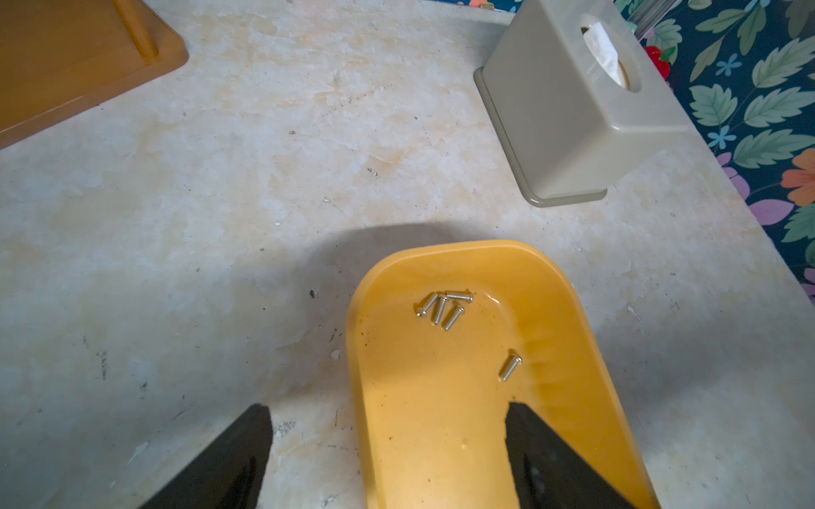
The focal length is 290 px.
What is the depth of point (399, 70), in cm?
33.6
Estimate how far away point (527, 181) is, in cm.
31.5
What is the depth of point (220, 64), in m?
0.277
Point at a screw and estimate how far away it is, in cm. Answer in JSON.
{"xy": [442, 297], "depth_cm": 23.7}
